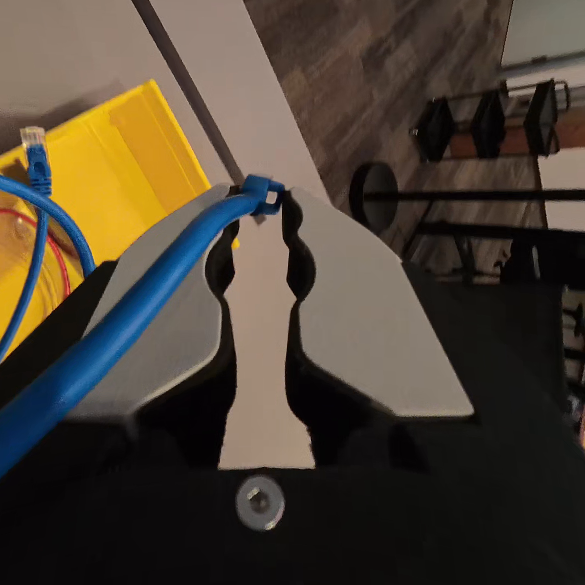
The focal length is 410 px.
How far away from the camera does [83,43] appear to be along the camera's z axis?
1.299 ft

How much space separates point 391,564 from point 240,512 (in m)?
0.018

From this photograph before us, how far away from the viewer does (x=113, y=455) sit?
0.065 m

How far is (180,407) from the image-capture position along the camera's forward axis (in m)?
0.072

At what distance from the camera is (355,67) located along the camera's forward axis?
6.362ft

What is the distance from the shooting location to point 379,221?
2169 millimetres

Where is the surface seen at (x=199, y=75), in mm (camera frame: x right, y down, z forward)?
(-132, -301, 512)

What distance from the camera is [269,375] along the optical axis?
76.1 centimetres

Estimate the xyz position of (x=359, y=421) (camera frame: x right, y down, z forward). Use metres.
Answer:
(0.010, 0.019, 0.072)

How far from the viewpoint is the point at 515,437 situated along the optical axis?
6.8cm

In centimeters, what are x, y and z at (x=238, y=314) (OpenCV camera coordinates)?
(-9.1, 2.4, 66.1)

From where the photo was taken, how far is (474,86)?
318.4 centimetres

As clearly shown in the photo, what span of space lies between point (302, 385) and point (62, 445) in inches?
1.50

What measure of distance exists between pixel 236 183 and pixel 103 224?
21.6 centimetres

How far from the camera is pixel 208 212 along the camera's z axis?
0.095 metres
